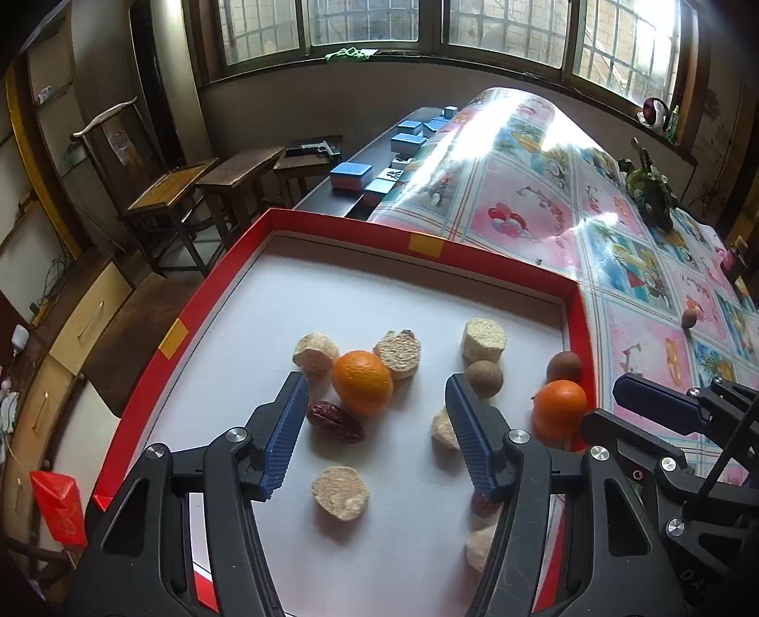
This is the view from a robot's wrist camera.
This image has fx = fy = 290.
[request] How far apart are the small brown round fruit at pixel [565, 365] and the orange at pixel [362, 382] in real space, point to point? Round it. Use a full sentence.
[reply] The distance of the small brown round fruit at pixel [565, 365] from the orange at pixel [362, 382] is about 12 centimetres.
